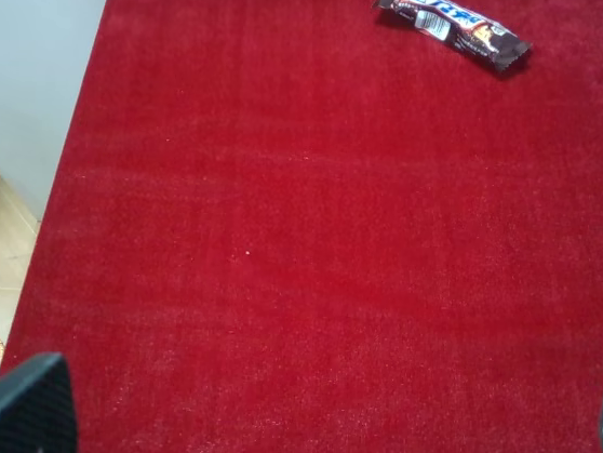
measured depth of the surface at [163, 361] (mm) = 350
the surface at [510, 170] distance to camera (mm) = 399
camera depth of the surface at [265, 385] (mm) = 341
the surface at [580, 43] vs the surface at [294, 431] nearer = surface at [294, 431]
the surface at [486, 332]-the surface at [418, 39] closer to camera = surface at [486, 332]
